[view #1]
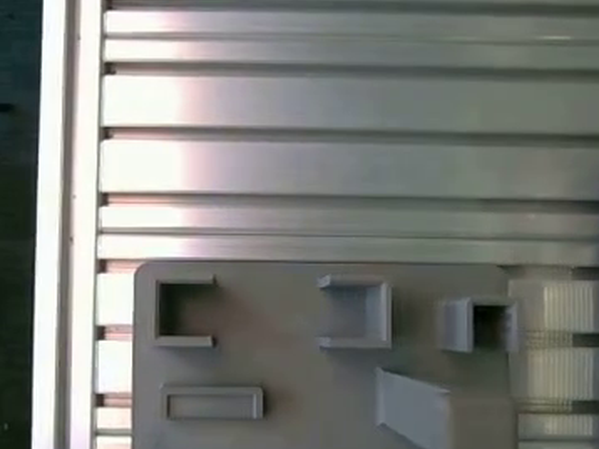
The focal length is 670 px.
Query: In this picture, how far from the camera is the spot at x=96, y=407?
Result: 37.2 cm.
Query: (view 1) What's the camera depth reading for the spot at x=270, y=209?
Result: 39.8 cm.
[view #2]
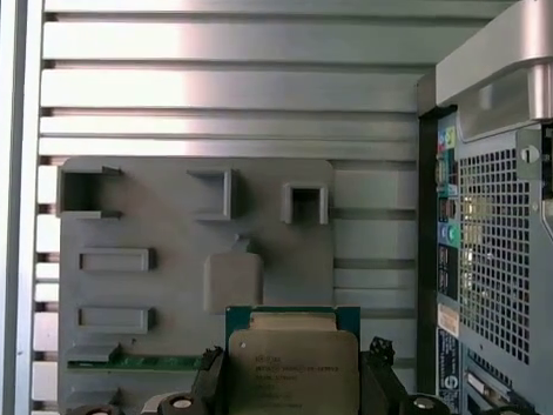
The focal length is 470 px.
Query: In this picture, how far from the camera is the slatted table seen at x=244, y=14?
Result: 37.4 cm.
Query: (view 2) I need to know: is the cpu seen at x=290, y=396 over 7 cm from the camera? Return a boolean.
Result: True
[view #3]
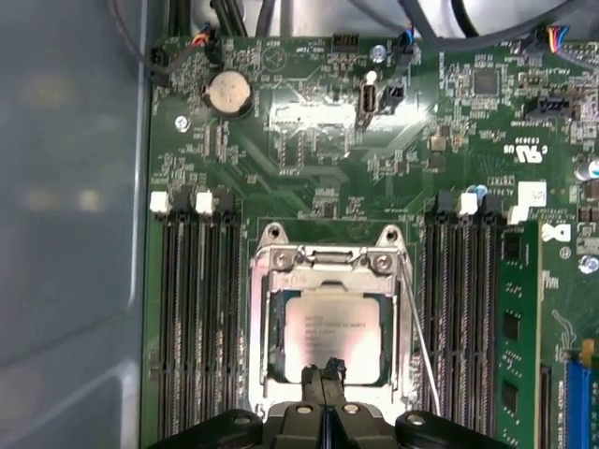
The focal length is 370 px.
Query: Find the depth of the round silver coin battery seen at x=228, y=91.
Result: 17.6 cm.
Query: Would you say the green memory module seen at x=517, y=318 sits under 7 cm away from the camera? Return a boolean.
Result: False
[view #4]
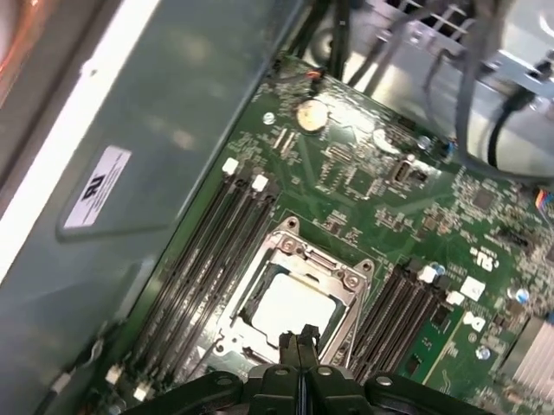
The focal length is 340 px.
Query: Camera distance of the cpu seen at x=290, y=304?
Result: 21.5 cm.
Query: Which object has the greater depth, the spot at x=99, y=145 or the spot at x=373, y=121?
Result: The spot at x=373, y=121.
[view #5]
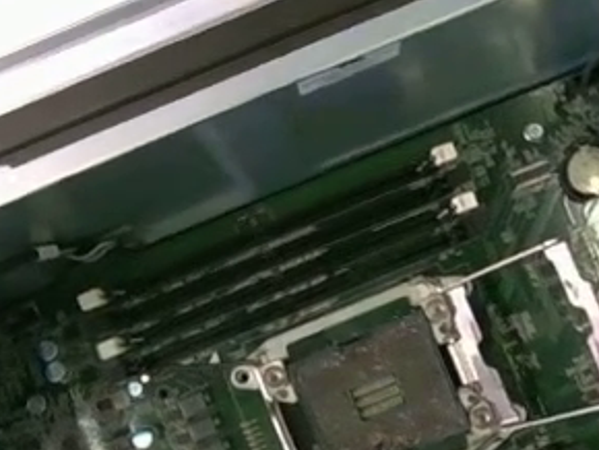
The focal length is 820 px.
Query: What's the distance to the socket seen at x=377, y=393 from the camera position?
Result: 32.0 cm.
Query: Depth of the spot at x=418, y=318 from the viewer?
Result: 32.2 cm.
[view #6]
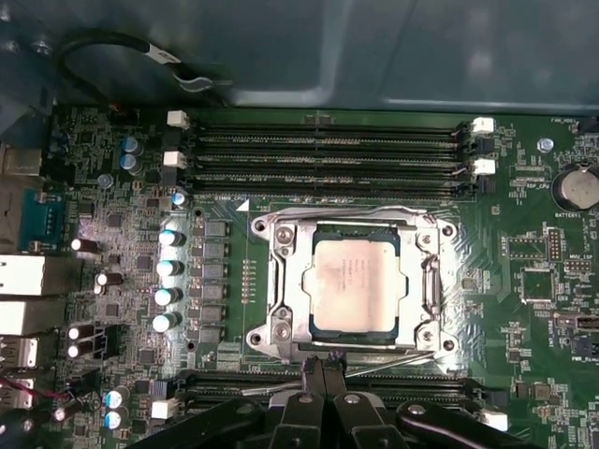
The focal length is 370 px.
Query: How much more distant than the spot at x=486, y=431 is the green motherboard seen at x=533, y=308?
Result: 9.2 cm.
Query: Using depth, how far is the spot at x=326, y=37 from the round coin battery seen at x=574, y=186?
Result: 14.5 cm.
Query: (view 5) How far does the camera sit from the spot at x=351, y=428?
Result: 31.9 cm.
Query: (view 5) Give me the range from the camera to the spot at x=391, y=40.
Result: 18.7 cm.
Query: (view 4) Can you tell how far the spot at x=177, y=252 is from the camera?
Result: 22.5 cm.
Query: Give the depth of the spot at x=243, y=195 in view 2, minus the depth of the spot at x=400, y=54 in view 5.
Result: 13.5 cm.
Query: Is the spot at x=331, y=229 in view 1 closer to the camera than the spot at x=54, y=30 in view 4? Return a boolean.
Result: False
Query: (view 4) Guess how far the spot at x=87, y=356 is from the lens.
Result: 20.2 cm.
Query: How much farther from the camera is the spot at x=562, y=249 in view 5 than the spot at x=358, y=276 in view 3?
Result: 10.3 cm.
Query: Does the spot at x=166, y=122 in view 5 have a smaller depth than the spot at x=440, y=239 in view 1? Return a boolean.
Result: True
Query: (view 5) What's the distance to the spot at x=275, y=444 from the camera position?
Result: 32.2 cm.
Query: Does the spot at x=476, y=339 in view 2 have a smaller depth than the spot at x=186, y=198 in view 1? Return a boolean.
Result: True
